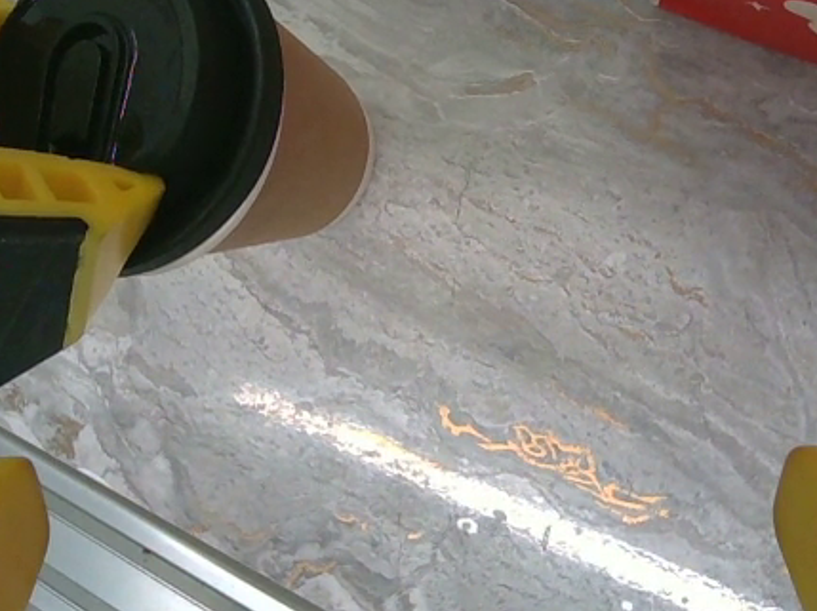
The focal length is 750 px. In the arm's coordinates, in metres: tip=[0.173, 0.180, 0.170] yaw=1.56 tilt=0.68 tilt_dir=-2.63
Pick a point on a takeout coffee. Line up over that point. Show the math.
Takeout coffee: pixel (202, 122)
Where the gripper would land: (596, 374)
Error right in the picture ≈ -0.069 m
Error up in the picture ≈ 0.065 m
Picture right, in the arm's axes = (cos(yaw), sin(yaw)) = (cos(1.56), sin(1.56)) = (0.011, 1.000)
Picture up, in the arm's axes = (-sin(yaw), cos(yaw)) = (-1.000, 0.011)
Move = error right · picture right + error up · picture up = -0.069 · (0.011, 1.000) + 0.065 · (-1.000, 0.011) = (-0.066, -0.068) m
Goal = tip + move = (0.173, 0.180) + (-0.066, -0.068) = (0.107, 0.112) m
Distance to move = √((-0.066)² + (-0.068)²) = 0.095 m
Lined up already (within 0.02 m)? 0.095 ≥ 0.02, so no
